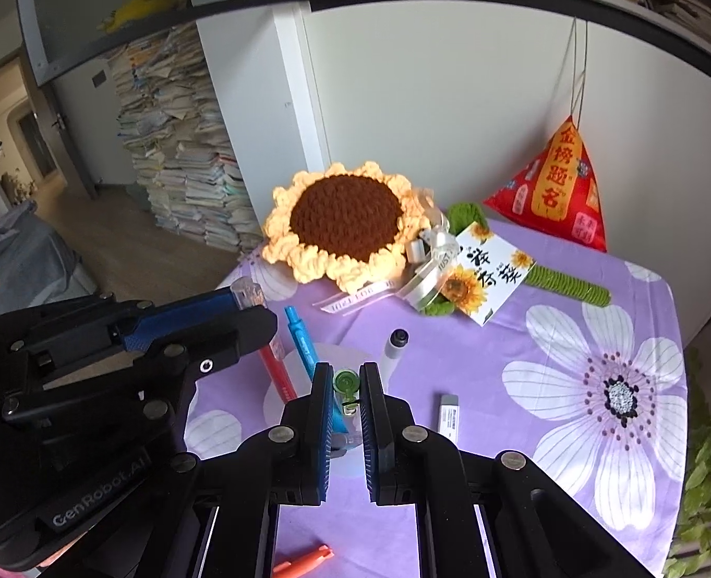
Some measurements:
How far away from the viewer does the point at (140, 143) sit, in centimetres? 107.6
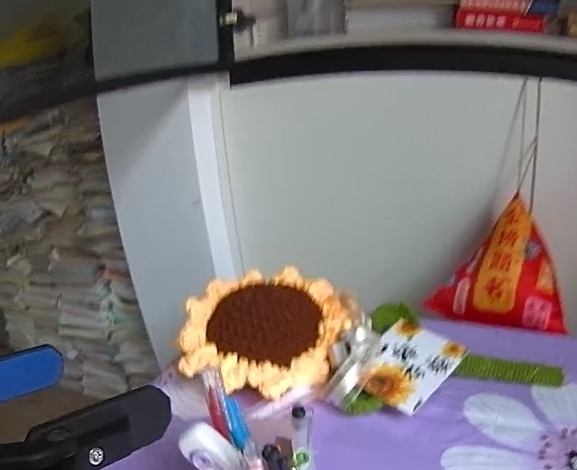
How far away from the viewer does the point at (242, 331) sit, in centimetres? 47.3
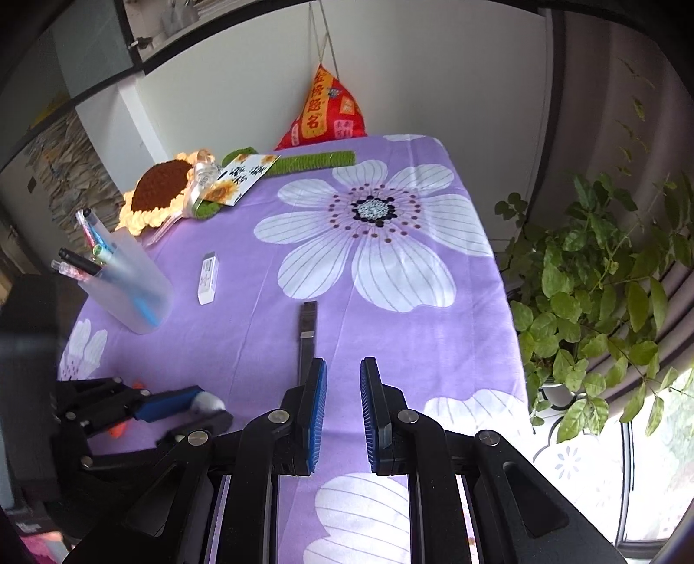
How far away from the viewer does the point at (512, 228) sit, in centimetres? 76.1
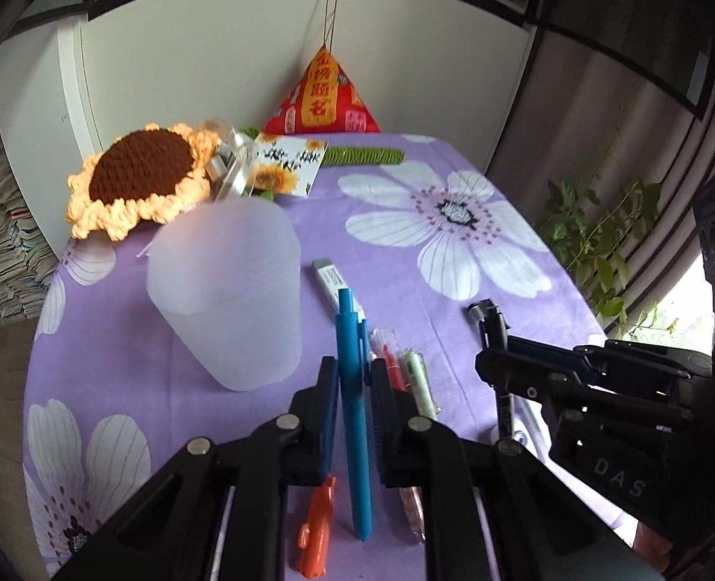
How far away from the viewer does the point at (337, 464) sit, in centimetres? 15.0
